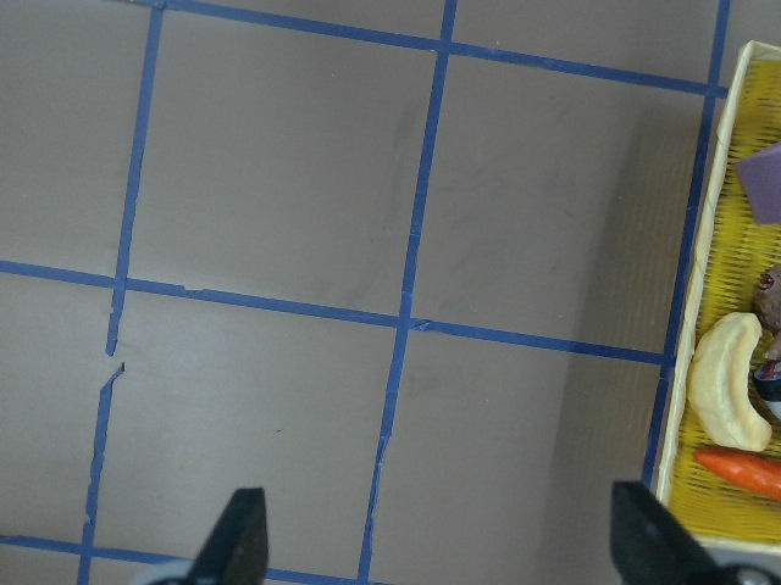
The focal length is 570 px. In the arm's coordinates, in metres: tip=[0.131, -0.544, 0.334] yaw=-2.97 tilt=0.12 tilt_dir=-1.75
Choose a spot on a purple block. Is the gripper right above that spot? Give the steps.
Purple block: at (760, 170)
Going straight down, the gripper lands at: (395, 365)
Gap right in the picture: about 0.295 m
Gap up in the picture: about 0.155 m
Picture right, in the arm's axes = (cos(yaw), sin(yaw)) = (cos(-2.97), sin(-2.97)) = (-0.985, -0.171)
Picture up, in the arm's axes = (-sin(yaw), cos(yaw)) = (0.171, -0.985)
Move = gap right * picture right + gap up * picture up = 0.295 * (-0.985, -0.171) + 0.155 * (0.171, -0.985) = (-0.264, -0.203) m
Target = tip + move = (0.131, -0.544) + (-0.264, -0.203) = (-0.133, -0.747) m
Distance to move = sqrt((-0.264)^2 + (-0.203)^2) = 0.333 m
Lined up (within 0.02 m)? 0.333 >= 0.02, so no
